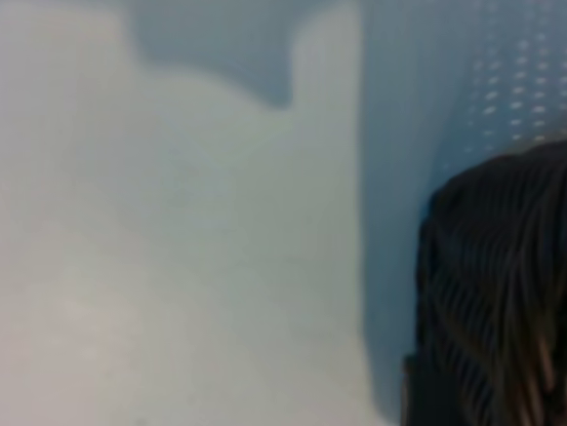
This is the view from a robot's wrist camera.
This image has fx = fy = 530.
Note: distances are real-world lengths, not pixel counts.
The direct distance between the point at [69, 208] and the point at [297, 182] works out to 80 millimetres.
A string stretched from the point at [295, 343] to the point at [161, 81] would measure 116 millimetres.
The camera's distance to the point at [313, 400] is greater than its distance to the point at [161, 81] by 55 millimetres.
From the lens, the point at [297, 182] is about 198 millimetres away.
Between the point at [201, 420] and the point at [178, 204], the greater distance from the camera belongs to the point at [201, 420].
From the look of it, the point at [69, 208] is 181 millimetres from the camera.
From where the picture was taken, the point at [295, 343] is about 221 millimetres away.
